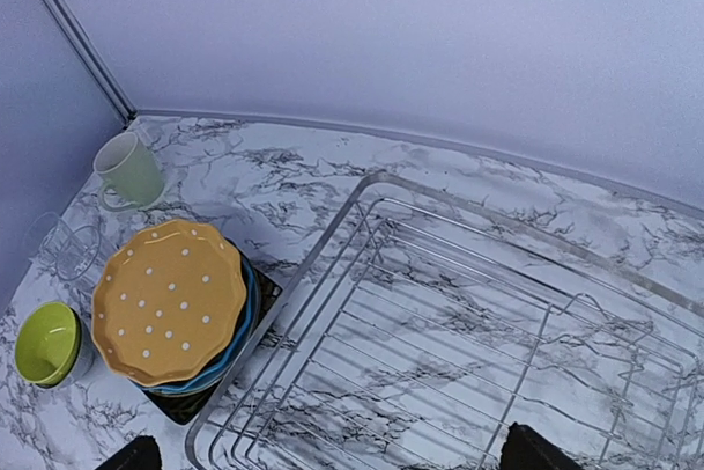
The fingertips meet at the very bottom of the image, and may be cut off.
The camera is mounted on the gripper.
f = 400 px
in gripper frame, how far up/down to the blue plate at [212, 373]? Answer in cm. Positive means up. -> -18.1
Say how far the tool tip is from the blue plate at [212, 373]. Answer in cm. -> 31.0
